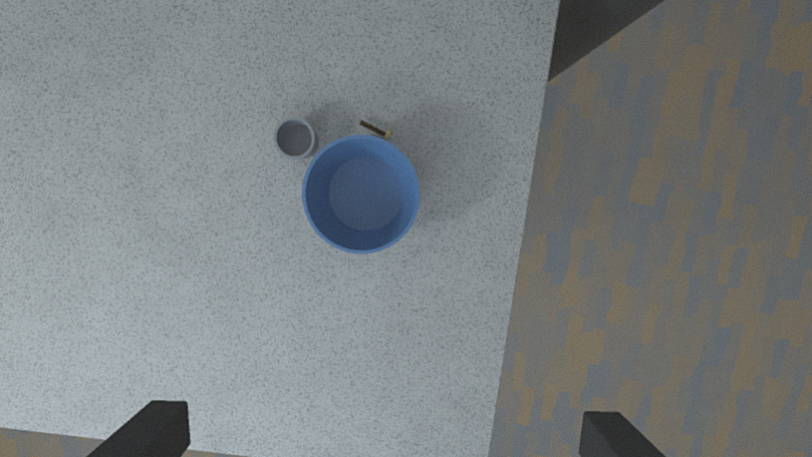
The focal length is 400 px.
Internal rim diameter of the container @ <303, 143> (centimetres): 4
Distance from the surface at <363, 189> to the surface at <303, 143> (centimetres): 8
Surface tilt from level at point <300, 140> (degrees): 0
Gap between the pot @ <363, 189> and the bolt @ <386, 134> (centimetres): 1
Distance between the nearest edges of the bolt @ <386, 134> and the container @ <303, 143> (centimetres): 5
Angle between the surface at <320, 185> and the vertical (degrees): 19
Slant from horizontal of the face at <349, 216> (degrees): 0
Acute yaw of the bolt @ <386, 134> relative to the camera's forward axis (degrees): 59
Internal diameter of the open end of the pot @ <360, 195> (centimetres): 11
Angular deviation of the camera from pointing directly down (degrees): 6
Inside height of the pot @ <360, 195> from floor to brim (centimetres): 5
